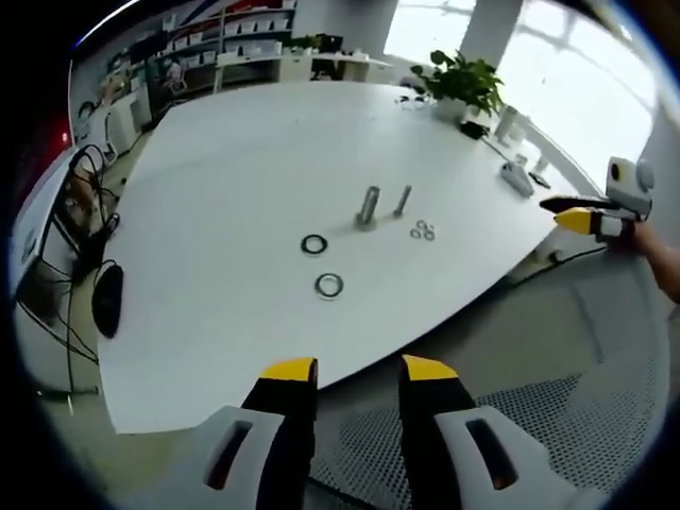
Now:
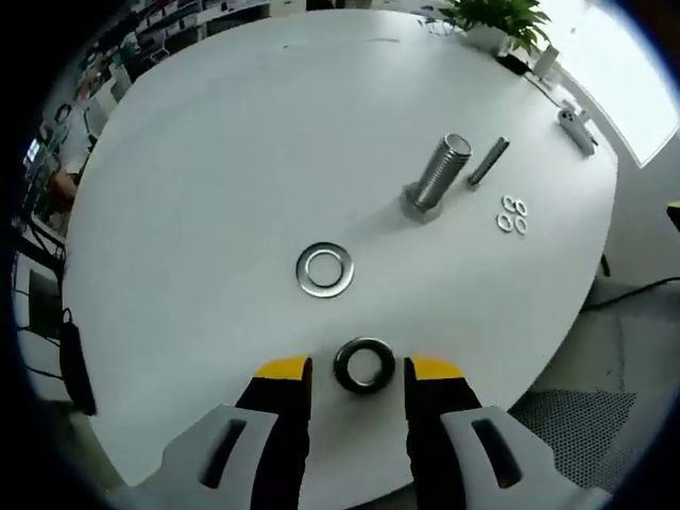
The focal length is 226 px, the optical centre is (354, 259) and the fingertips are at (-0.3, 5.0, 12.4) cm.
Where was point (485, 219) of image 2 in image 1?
[404, 232]
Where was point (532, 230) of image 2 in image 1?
[439, 239]
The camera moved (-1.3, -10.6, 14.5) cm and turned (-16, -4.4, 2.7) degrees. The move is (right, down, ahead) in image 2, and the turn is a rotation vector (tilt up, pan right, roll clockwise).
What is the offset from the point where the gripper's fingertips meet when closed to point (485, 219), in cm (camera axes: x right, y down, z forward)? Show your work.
In image 1: (404, 232)
Lens distortion: too large to triangulate
Depth by eye ≈ 16.7 cm
Right of the camera ≈ 11.2 cm
Down from the camera ≈ -3.4 cm
Offset = (right, down, depth) - fingertips = (11.2, -3.4, 16.7) - (-0.3, 5.0, 12.4) = (11.5, -8.4, 4.3) cm
Between the fingers? no
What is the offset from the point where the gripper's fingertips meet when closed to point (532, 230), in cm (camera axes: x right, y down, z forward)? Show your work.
In image 1: (439, 239)
Lens distortion: too large to triangulate
Depth by eye ≈ 17.1 cm
Right of the camera ≈ 17.8 cm
Down from the camera ≈ -2.9 cm
Offset = (right, down, depth) - fingertips = (17.8, -2.9, 17.1) - (-0.3, 5.0, 12.4) = (18.1, -7.9, 4.7) cm
Between the fingers? no
